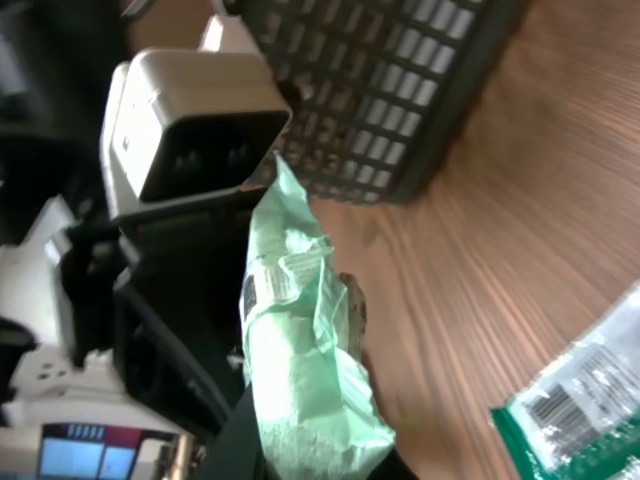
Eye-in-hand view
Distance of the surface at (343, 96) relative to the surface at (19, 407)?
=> ~405 mm
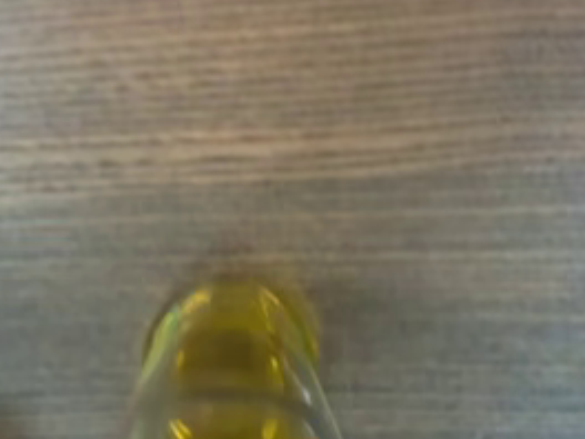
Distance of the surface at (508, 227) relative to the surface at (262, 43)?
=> ~80 mm
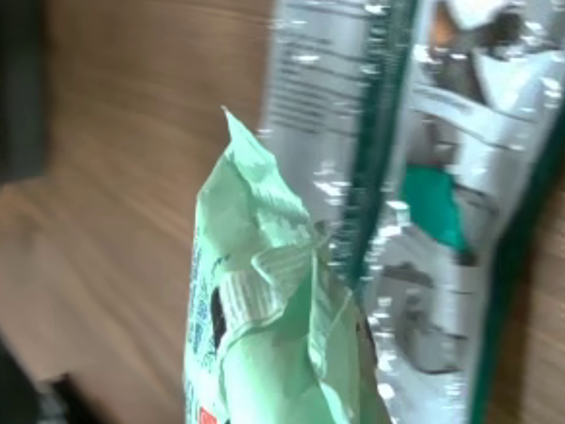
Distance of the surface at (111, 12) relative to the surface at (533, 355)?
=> ~310 mm
